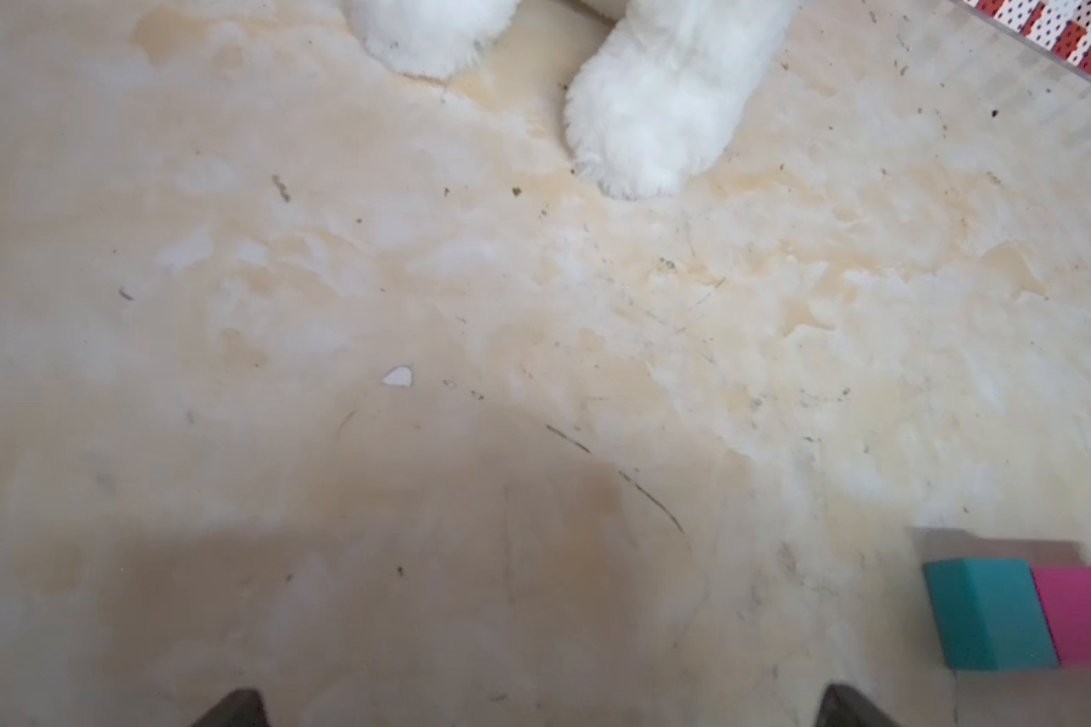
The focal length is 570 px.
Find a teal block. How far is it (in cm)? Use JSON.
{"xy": [983, 592], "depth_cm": 17.2}
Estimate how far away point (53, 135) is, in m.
0.14
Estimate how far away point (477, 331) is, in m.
0.16
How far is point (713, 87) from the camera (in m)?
0.17
